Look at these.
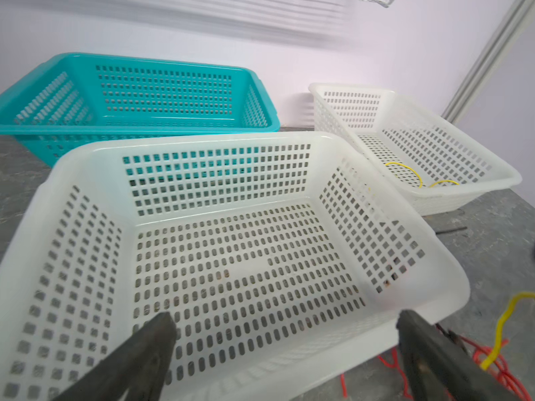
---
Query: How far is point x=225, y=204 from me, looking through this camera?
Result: 0.345 meters
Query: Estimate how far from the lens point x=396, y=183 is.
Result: 0.282 meters
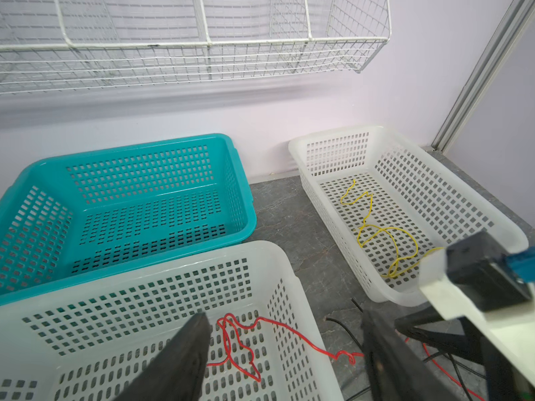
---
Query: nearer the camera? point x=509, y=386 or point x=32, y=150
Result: Point x=509, y=386
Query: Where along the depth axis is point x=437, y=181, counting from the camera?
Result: 0.414 meters
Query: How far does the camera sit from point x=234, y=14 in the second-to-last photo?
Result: 0.438 meters
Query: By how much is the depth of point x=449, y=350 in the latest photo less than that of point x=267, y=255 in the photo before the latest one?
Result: 0.102 meters
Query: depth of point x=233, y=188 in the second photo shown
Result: 0.431 meters
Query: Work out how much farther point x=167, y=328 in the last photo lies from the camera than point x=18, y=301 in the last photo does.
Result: 0.069 meters
